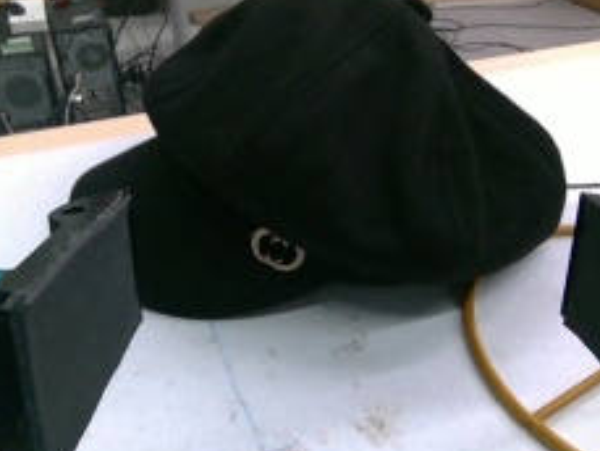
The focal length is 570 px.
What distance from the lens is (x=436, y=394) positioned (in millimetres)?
233

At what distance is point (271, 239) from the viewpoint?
0.832 ft

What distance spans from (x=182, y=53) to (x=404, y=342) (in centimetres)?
18.1

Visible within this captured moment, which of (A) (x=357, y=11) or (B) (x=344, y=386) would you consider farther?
(A) (x=357, y=11)

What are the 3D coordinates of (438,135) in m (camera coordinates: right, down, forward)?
(0.061, -0.040, 0.247)

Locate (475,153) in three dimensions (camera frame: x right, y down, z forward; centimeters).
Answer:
(7.7, -3.2, 24.8)

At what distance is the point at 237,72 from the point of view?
0.248m

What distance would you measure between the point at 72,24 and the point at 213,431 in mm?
1508

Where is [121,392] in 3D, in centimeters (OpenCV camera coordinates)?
(-7.2, 6.7, 23.1)

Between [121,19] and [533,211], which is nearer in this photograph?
[533,211]

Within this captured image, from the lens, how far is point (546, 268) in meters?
0.295

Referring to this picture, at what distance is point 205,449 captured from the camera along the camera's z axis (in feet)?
0.697

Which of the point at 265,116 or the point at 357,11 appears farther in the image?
the point at 357,11

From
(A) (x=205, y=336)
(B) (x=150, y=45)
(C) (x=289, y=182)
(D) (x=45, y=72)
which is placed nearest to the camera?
(C) (x=289, y=182)

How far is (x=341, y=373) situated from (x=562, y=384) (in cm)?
9.1

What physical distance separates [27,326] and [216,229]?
19.4 centimetres

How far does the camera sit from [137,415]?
22.3cm

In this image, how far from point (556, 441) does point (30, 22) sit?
4.956 feet

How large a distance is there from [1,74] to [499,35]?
2.051m

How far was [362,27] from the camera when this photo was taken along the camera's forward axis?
10.37 inches

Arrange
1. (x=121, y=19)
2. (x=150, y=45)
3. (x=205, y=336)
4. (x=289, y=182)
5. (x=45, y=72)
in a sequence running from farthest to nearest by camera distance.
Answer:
1. (x=121, y=19)
2. (x=150, y=45)
3. (x=45, y=72)
4. (x=205, y=336)
5. (x=289, y=182)

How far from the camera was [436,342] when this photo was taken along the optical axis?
0.255 m

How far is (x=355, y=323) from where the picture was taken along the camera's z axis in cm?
26.4
